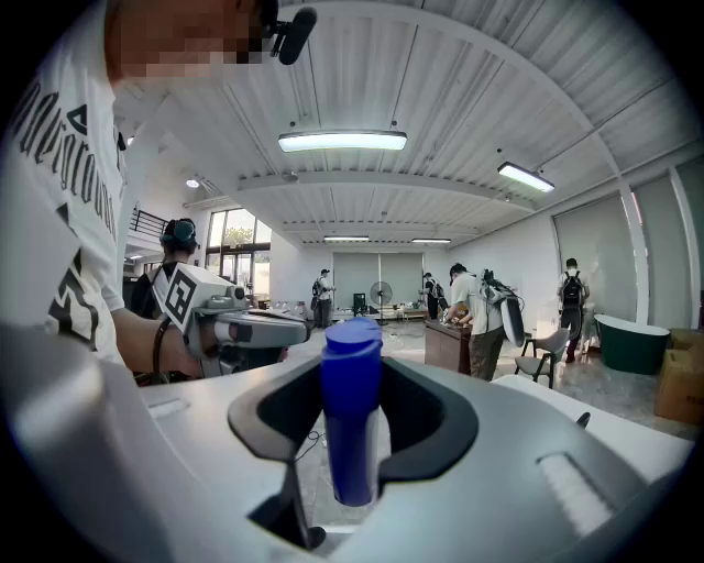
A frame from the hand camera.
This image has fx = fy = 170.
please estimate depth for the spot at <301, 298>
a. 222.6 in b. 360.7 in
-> a.
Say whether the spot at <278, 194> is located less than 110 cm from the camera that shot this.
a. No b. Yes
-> a.
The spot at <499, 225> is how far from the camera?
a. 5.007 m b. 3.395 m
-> b.
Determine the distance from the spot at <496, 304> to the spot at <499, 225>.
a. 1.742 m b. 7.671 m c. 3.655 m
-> c.
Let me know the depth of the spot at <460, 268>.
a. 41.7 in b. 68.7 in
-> b.
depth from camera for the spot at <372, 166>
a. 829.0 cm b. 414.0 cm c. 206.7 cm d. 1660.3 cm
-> c.
